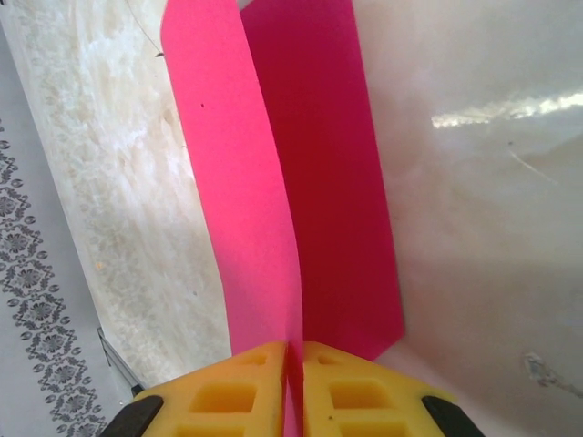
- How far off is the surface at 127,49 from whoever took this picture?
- 7.3 inches
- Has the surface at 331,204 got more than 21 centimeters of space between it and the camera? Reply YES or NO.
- NO
